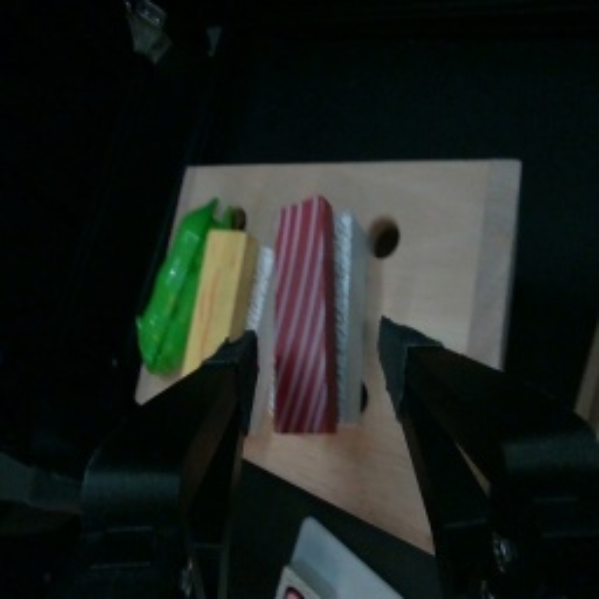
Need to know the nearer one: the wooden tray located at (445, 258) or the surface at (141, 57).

The wooden tray located at (445, 258).

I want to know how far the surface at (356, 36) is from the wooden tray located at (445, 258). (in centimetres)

28.3 centimetres.

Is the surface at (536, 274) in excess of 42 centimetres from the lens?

No.

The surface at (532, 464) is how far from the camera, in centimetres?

7.1 centimetres.

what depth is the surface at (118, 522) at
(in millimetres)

70 millimetres.

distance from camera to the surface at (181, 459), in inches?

2.8 inches.

